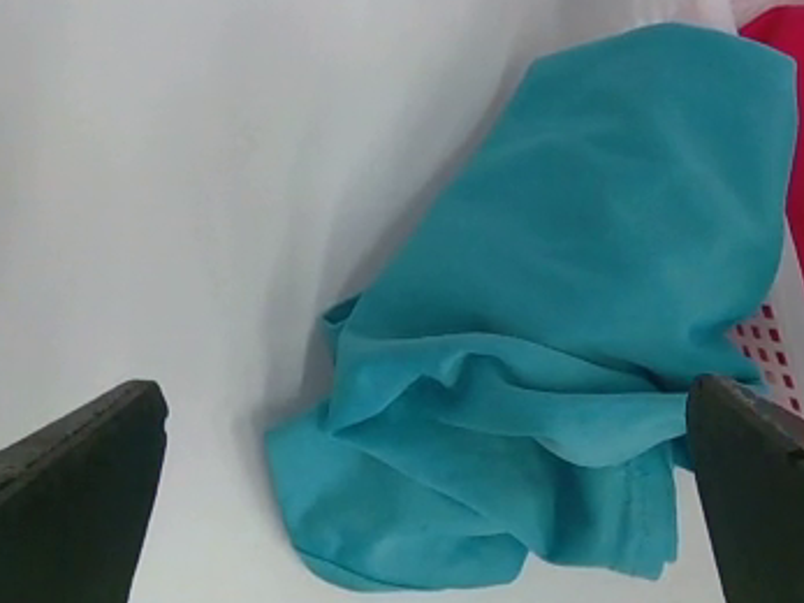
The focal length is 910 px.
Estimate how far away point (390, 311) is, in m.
0.339
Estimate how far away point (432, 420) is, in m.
0.332
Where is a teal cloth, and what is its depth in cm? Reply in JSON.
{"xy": [501, 420], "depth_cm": 30.4}
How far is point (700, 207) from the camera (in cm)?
31.1
